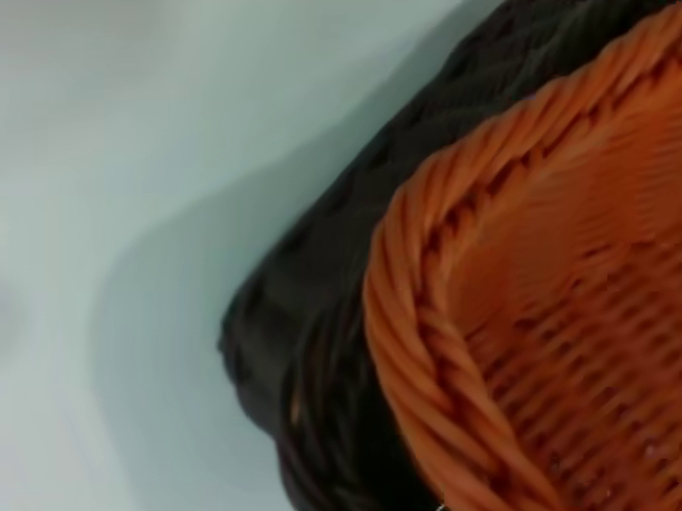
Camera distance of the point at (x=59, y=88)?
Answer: 24.6 centimeters, roughly.
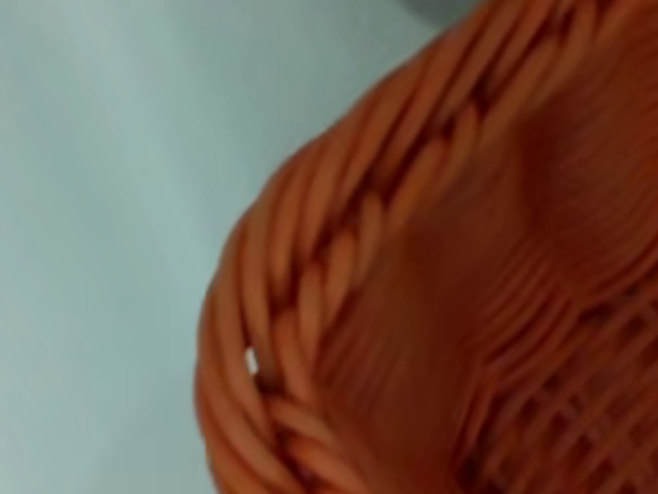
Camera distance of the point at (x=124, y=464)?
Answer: 23.9 centimeters, roughly.
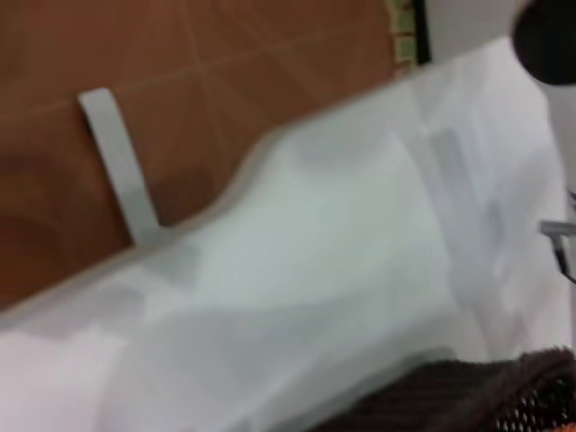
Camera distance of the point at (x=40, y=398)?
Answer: 21.0 centimeters, roughly.
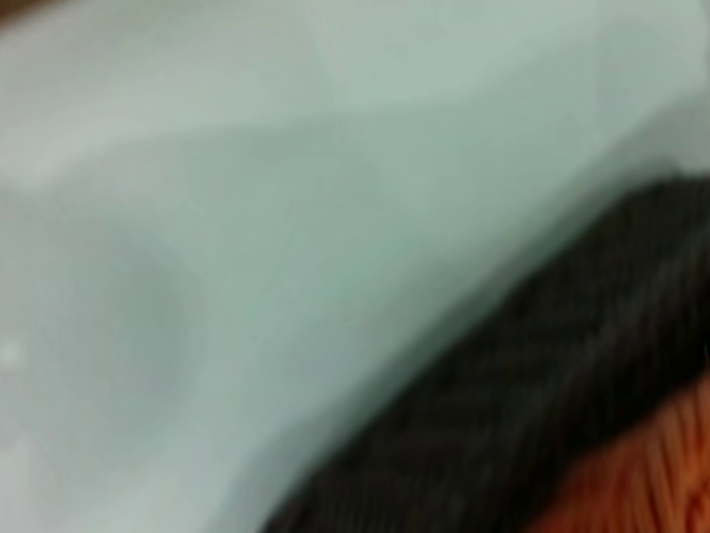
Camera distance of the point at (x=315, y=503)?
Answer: 27.8 centimeters, roughly.
